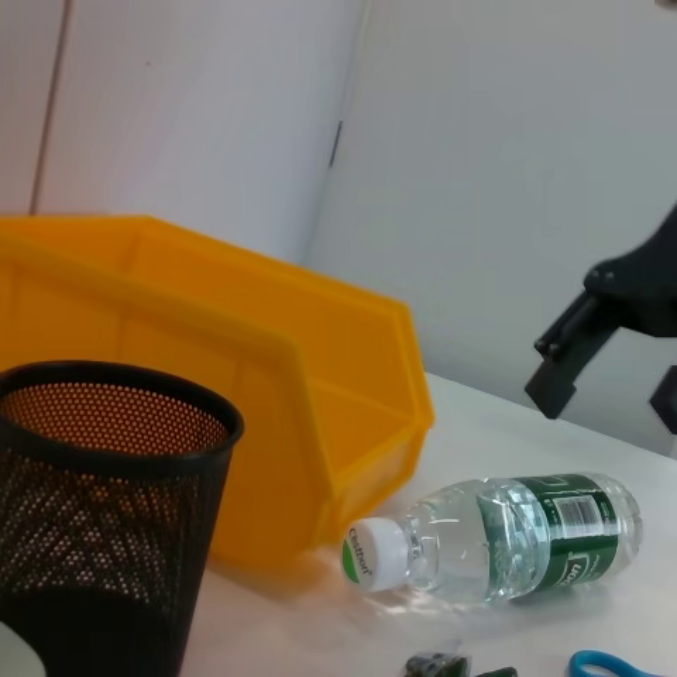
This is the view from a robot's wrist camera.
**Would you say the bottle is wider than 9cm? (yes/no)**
No

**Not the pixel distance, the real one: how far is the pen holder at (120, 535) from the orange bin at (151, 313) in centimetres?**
14.0cm

